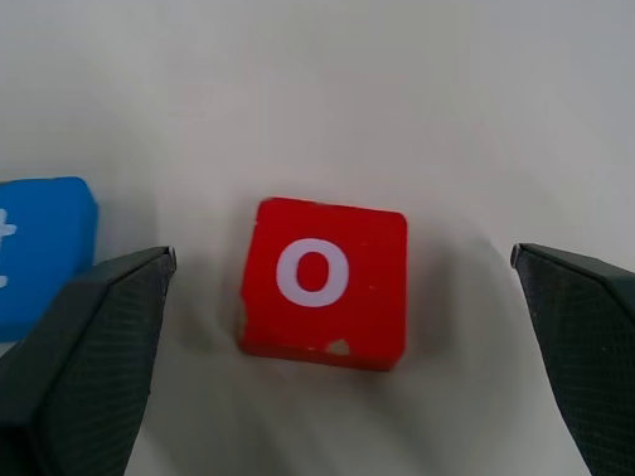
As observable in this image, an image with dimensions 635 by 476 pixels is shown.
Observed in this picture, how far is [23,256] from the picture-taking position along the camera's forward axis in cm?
9.6

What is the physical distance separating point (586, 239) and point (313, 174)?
67mm

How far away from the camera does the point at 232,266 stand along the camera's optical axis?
4.41 inches

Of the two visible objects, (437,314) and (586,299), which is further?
(437,314)

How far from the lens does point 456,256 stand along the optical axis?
11.5 cm

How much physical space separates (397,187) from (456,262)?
23mm

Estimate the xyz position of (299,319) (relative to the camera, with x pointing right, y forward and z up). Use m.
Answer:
(-0.003, 0.096, -0.016)

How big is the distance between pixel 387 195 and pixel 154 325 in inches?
2.43

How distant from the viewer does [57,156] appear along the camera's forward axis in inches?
4.67

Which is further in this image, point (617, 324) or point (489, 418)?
point (489, 418)

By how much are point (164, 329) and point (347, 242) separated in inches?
1.67

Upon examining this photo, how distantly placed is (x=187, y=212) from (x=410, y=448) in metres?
0.07

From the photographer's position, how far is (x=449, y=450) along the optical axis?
9.8cm

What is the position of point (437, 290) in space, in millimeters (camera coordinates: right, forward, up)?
(27, 112, -12)

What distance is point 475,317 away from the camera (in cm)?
10.9

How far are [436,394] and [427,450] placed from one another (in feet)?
0.04

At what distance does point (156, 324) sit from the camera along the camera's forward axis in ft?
0.29

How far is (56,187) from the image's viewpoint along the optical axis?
0.339 feet

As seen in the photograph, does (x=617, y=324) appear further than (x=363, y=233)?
No

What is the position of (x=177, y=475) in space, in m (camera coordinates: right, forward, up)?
(-0.026, 0.093, -0.044)

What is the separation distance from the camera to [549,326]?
8.8 centimetres
